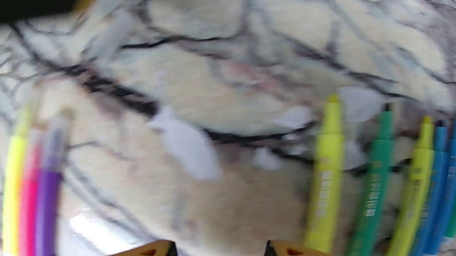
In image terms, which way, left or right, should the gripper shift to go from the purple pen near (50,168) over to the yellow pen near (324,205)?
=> right
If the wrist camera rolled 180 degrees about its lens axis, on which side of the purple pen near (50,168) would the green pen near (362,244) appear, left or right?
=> left
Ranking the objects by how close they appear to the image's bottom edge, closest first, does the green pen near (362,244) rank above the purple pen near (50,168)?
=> yes
